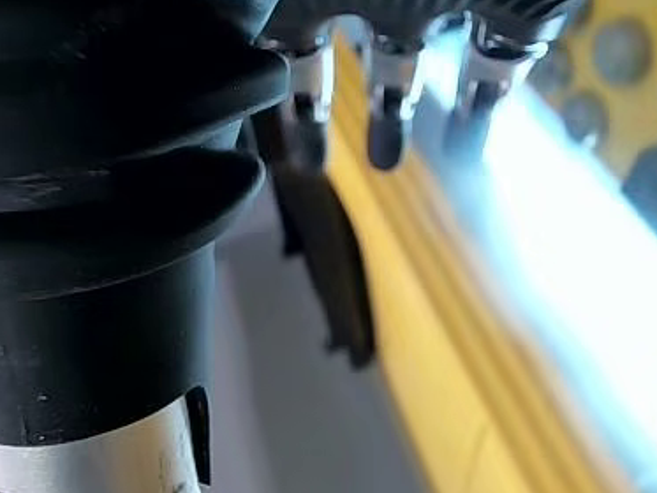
Of pixel (527,58) and pixel (18,338), which has the smaller depth?
pixel (18,338)
Tell me the distance from the viewpoint to pixel (14,245).
0.058 meters
In this picture, how far from the camera is pixel (206,150)?
0.070 meters
how far away is pixel (23,437) from the camera in this shot
0.076 meters
What's the camera depth reading for pixel (240,37)?
0.064 meters
Please report the distance between the lens and pixel (71,360).
0.071 meters
If I drew a straight line from pixel (206,150) to pixel (527,58), how long would it be?
0.105 meters
